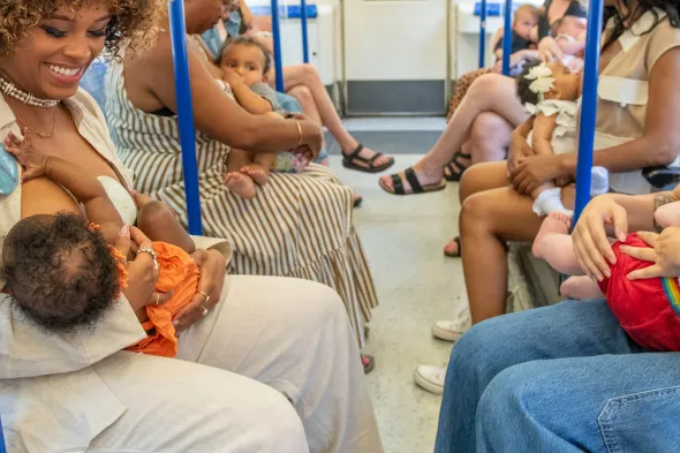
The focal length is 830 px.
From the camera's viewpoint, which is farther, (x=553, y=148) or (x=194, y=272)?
(x=553, y=148)

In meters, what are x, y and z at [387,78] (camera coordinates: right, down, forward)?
(0.46, -1.43, 7.95)

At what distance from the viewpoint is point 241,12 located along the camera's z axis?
4798 mm

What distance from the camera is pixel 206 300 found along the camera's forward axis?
189 cm

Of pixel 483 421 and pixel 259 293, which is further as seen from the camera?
pixel 259 293

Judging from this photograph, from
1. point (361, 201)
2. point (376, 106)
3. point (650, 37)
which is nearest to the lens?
point (650, 37)

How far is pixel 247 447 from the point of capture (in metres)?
1.50

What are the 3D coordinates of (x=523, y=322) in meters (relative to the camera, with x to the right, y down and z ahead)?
(0.41, 0.21, 1.85)

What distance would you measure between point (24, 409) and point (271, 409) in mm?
427

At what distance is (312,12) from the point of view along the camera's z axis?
24.2 feet

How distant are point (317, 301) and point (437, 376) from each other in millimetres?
1158

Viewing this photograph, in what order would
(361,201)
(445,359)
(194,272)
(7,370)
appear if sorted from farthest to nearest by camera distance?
(361,201)
(445,359)
(194,272)
(7,370)

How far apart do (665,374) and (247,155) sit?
1782 mm

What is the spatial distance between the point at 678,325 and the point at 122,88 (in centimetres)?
188

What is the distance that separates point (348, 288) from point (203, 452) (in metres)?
1.55

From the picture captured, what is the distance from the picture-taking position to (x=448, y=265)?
4187mm

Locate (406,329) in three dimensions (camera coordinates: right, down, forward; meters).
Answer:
(0.28, 0.43, 3.51)

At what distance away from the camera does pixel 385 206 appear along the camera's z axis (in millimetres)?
5169

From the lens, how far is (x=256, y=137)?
2755mm

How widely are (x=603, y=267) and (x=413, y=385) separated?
4.87 feet

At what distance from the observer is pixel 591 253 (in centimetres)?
174

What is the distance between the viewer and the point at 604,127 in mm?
2807

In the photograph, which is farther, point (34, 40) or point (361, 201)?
point (361, 201)
